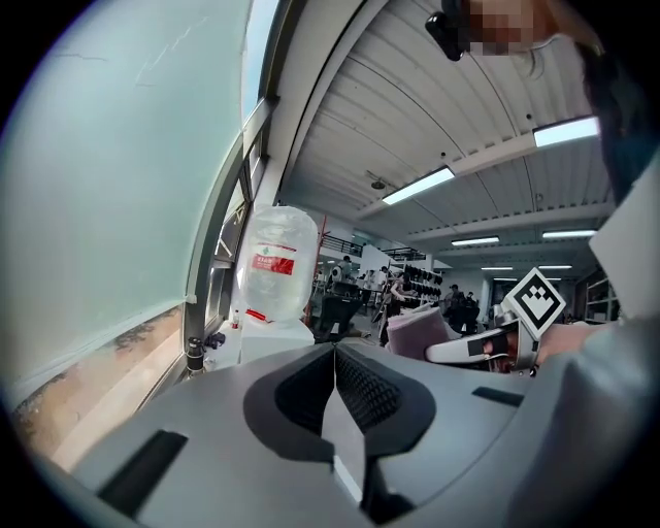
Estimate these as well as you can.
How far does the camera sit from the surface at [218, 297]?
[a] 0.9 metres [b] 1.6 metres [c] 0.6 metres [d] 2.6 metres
[b]
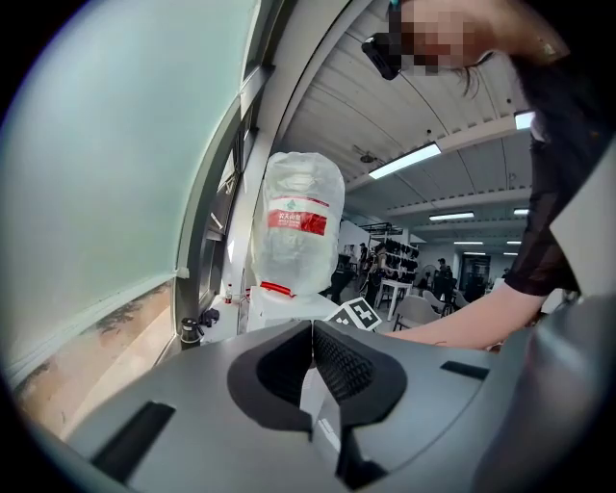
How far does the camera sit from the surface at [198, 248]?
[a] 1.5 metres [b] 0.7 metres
[b]
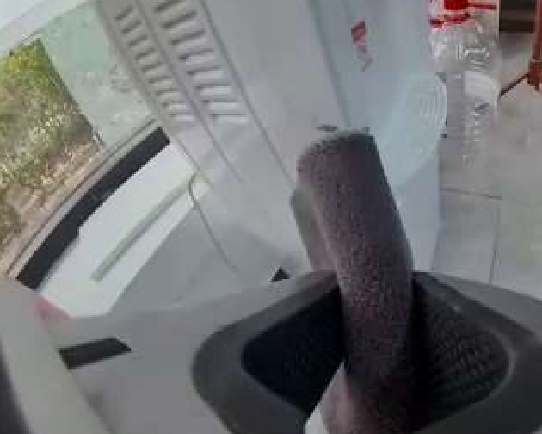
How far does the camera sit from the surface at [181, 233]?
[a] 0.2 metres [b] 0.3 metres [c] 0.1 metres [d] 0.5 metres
[d]
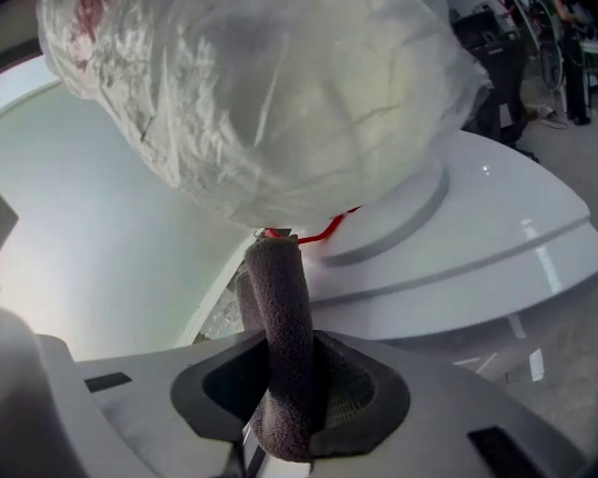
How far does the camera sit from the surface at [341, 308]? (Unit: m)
0.1 metres
